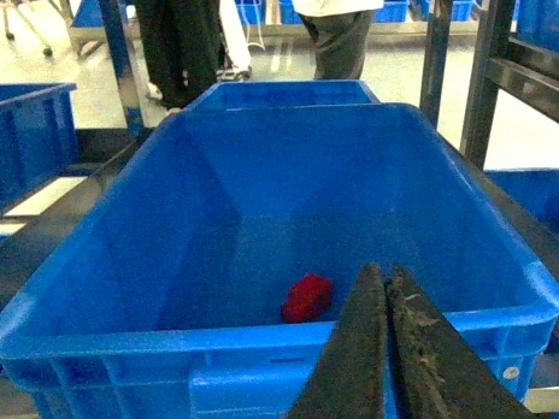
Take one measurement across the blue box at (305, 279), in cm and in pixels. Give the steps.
Physical size ≈ 32.8 cm
Opposite edges: (21, 291), (544, 269)
Size in the image = √((544 − 21)² + (291 − 269)²) = 523 px
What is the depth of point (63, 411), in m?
0.275
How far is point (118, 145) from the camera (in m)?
1.109
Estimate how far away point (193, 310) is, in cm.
52.5
